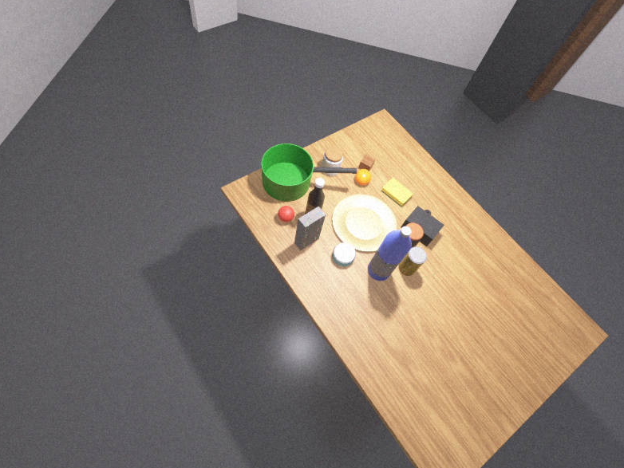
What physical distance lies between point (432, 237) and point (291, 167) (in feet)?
2.069

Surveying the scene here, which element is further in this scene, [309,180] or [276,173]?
[276,173]

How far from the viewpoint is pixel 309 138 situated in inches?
112.48

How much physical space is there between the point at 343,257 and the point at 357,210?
24.1 centimetres

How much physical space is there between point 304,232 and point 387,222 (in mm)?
393

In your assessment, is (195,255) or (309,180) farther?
(195,255)

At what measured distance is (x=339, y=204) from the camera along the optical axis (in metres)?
1.545

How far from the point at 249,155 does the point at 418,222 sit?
1579 millimetres

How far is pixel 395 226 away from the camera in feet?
5.009

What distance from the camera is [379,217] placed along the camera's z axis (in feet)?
5.089

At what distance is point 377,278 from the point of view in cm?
141.3

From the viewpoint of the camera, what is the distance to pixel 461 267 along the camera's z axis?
1.493 meters

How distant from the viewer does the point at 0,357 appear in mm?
1956

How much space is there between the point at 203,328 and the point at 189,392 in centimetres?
32.9

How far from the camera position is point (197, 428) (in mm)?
1912

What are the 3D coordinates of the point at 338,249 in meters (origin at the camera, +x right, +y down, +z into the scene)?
(0.099, 0.058, 1.428)

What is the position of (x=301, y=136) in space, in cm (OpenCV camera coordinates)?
(-7.9, -71.7, 285.5)

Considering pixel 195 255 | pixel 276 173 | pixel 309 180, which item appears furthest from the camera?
pixel 195 255

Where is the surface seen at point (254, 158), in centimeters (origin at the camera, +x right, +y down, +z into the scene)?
(-40.4, -53.1, 271.6)

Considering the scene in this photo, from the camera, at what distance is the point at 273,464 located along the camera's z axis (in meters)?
1.879

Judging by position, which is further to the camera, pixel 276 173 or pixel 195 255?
pixel 195 255

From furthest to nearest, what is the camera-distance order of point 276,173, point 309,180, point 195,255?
1. point 195,255
2. point 276,173
3. point 309,180

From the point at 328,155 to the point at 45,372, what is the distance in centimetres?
178.0
